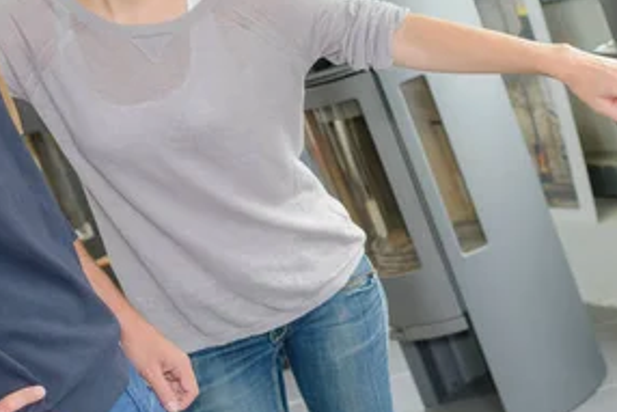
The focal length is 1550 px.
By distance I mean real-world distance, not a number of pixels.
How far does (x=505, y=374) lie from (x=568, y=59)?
198 cm

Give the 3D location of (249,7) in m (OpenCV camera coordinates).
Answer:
(-0.09, -0.31, 2.37)

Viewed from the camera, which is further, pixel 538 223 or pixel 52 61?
pixel 538 223

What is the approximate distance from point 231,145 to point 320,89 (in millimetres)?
1796

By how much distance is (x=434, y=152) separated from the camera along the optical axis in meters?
4.09

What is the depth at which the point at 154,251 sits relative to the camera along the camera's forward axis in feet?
7.63

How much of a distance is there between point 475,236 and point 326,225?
1.77 m

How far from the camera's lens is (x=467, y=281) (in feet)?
13.3

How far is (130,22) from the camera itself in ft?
7.71

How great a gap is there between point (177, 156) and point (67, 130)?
7.6 inches

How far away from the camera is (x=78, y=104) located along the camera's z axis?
229 cm

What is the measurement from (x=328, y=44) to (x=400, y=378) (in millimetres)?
2621

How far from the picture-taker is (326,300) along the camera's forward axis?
7.87 feet

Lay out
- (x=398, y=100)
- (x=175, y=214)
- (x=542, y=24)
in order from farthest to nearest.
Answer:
(x=542, y=24)
(x=398, y=100)
(x=175, y=214)

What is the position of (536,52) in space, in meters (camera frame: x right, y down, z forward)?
(0.33, -0.22, 2.25)

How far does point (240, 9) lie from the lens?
2.36 metres

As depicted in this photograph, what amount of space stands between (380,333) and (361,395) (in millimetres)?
104

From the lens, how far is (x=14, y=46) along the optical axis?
7.73ft

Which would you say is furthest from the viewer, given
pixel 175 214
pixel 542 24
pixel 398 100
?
pixel 542 24

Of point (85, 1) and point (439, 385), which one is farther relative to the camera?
point (439, 385)

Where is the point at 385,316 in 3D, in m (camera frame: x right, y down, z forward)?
(0.12, 0.18, 2.51)

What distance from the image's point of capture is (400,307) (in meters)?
4.19

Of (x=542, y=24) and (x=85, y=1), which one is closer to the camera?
(x=85, y=1)
